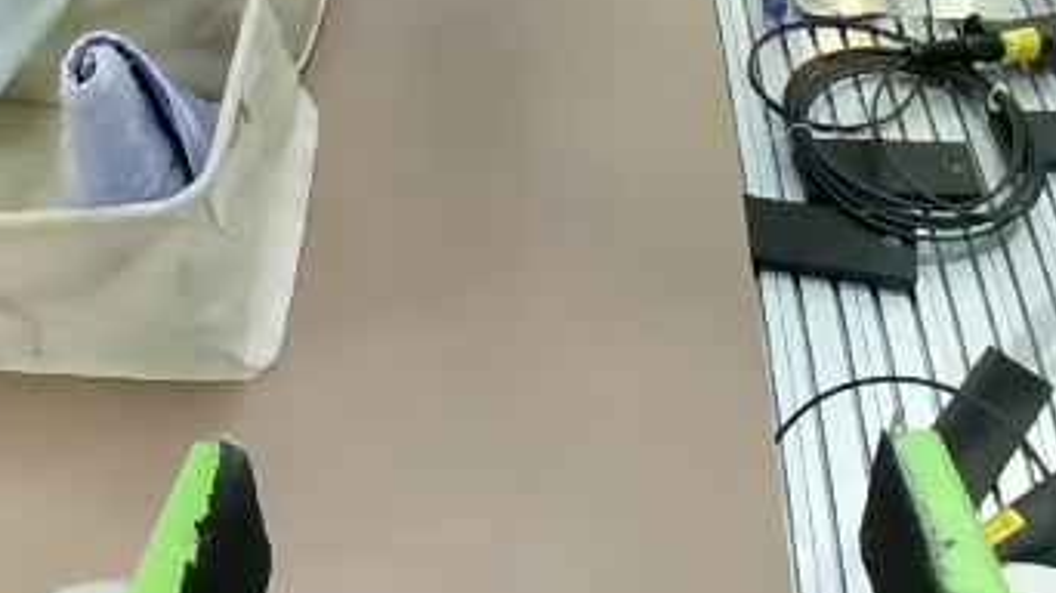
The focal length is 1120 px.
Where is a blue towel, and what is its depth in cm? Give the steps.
Position in the image: (140, 134)
Edge pixels: (138, 50), (138, 202)
Size in pixels = 202 - 50 = 152 px
Physical size ≈ 6.8 cm
Depth = focal length · physical size / size in pixels = 1120 · 6.8 / 152 = 50.1 cm
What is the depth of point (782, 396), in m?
0.75
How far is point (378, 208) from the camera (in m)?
0.66
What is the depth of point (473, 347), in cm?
59.7
